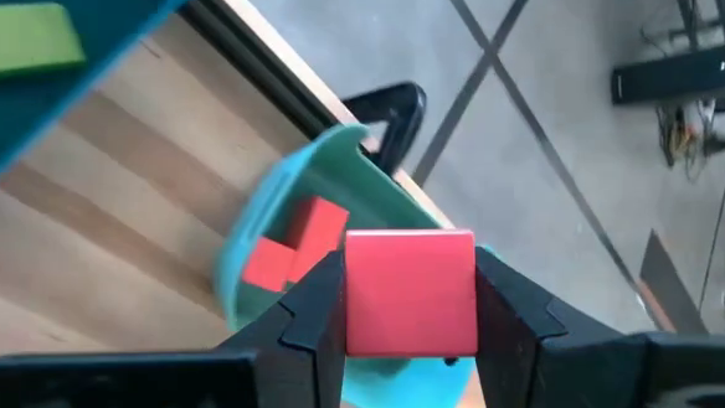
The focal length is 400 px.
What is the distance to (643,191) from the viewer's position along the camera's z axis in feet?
7.692

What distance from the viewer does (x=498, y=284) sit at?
8.2 cm

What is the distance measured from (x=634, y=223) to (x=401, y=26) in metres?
1.880

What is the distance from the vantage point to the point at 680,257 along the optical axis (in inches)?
104.09

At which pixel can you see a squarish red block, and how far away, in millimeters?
(410,289), 92 millimeters

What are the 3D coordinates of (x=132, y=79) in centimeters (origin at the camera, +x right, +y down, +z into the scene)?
(-13.8, -7.5, 24.0)

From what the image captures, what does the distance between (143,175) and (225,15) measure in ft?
0.377

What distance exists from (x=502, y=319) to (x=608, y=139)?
2.383m

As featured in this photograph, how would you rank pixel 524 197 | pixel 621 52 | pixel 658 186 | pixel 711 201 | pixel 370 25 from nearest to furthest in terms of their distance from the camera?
pixel 370 25 < pixel 524 197 < pixel 621 52 < pixel 658 186 < pixel 711 201

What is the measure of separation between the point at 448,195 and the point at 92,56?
1208mm

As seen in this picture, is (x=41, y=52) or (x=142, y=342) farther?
(x=142, y=342)

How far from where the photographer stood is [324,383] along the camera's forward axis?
0.245 ft

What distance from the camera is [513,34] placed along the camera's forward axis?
156.6cm

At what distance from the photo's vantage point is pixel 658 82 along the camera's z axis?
1835 mm

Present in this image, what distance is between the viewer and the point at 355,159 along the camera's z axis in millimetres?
282

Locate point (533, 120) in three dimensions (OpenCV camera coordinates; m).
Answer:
(0.709, -0.347, 1.663)

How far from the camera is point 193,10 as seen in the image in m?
0.253
